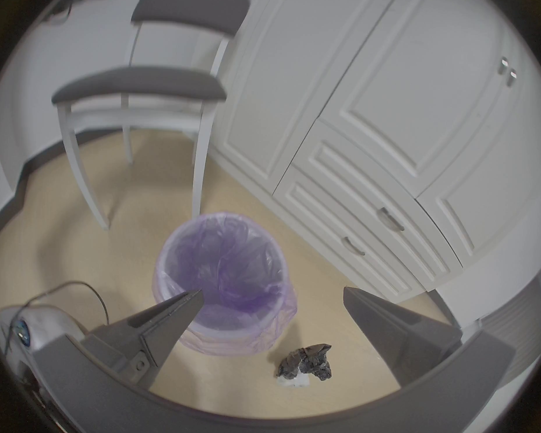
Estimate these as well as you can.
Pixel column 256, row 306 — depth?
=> roughly 26.0 cm
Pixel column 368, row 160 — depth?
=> roughly 38.9 cm
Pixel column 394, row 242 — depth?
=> roughly 43.9 cm
